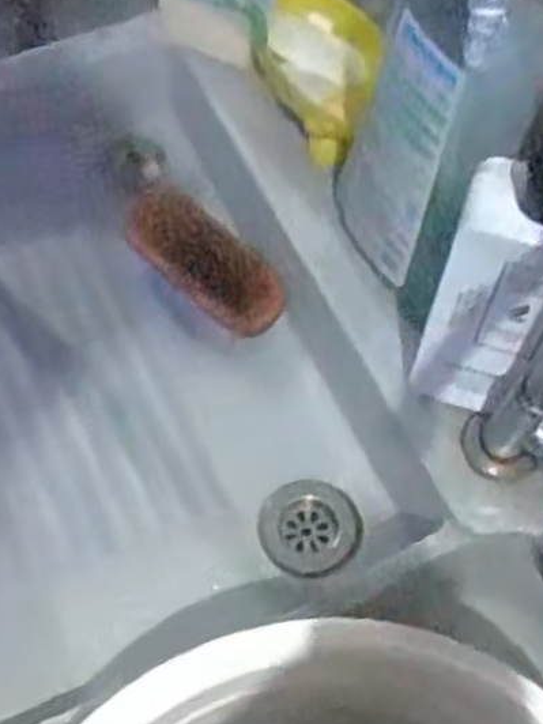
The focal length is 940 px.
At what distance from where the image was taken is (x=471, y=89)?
1.682 feet

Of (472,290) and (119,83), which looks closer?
(472,290)

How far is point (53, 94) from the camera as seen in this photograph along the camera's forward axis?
2.436ft

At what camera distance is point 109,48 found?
72.9 centimetres

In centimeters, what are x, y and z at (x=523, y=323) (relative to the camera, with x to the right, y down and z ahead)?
(13.2, -2.0, 50.0)

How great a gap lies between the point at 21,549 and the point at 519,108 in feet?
1.304

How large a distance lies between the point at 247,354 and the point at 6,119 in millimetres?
264

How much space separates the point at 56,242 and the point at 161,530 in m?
0.234

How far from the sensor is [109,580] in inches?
23.02

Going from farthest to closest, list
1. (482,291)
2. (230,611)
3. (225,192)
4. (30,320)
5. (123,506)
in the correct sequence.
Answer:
(225,192), (30,320), (123,506), (230,611), (482,291)

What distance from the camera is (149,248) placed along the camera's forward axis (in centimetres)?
69.9

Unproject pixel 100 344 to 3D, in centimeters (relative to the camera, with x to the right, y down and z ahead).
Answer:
(-12.4, -1.2, 68.3)

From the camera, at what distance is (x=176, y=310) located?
686 millimetres

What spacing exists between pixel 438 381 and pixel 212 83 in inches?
12.27

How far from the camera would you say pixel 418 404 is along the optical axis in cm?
58.4

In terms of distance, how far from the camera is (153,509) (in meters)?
0.618

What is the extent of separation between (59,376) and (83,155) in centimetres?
19.1

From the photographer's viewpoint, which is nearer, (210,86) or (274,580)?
(274,580)

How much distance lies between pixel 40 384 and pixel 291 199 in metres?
0.219

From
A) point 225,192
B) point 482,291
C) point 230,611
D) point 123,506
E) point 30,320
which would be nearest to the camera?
point 482,291

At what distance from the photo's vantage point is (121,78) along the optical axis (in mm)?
747

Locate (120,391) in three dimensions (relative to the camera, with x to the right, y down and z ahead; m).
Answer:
(-0.108, 0.021, 0.669)
